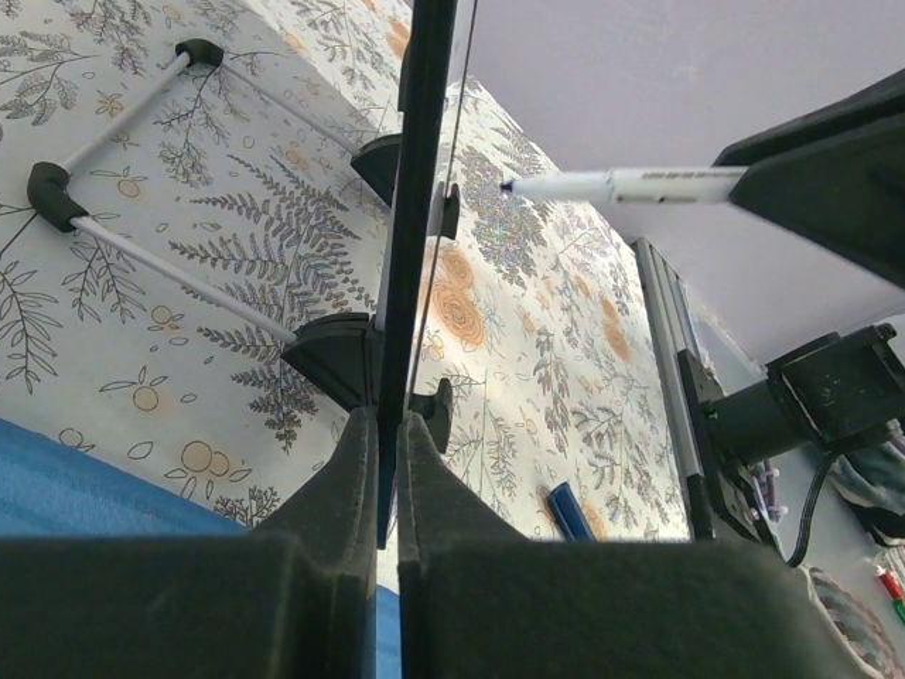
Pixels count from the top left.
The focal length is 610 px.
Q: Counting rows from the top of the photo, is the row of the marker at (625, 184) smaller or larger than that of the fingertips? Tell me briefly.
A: The row number is smaller for the marker at (625, 184).
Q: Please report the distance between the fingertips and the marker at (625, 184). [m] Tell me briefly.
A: roughly 0.107 metres
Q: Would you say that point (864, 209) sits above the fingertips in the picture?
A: yes
